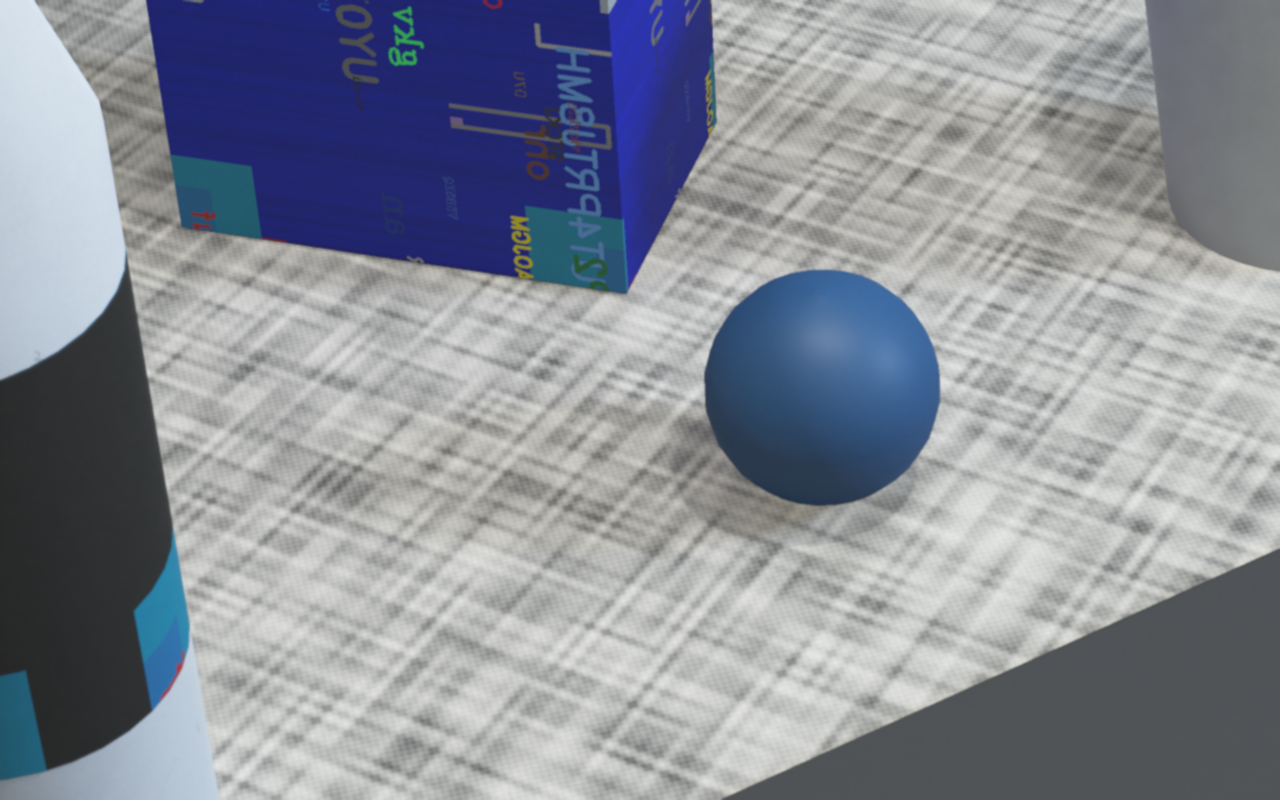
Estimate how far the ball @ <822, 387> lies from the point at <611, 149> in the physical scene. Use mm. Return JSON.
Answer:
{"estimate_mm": 84}
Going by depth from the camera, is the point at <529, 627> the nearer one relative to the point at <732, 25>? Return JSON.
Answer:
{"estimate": true}
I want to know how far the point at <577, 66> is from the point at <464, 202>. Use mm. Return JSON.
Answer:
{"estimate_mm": 44}
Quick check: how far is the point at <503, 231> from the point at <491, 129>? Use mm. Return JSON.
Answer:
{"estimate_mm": 24}
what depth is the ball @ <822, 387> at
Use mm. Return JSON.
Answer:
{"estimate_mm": 633}
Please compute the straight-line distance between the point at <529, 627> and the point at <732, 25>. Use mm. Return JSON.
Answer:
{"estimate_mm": 198}
